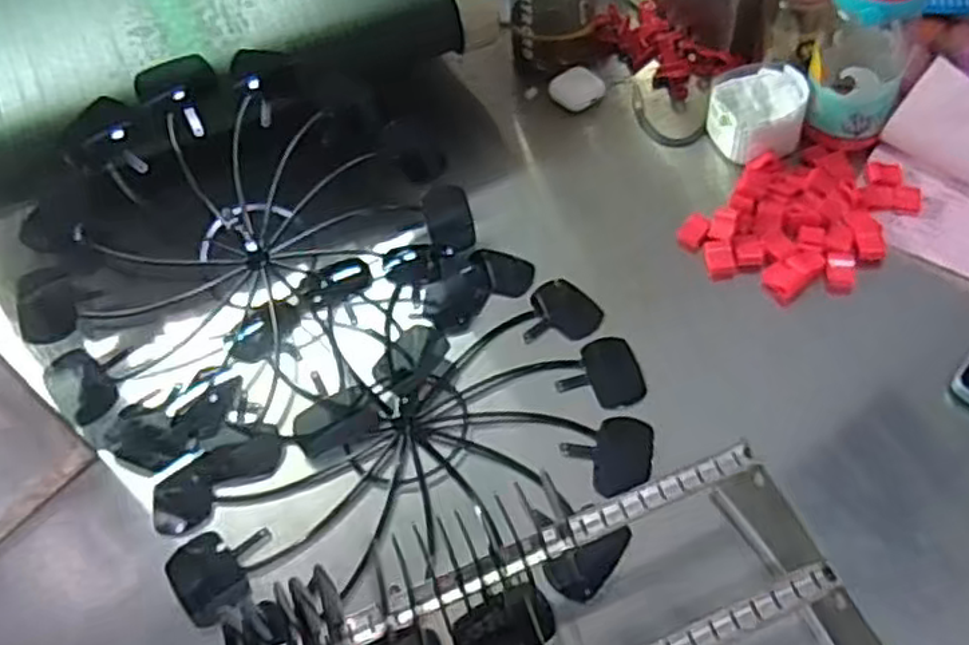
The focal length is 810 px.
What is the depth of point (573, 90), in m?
0.780
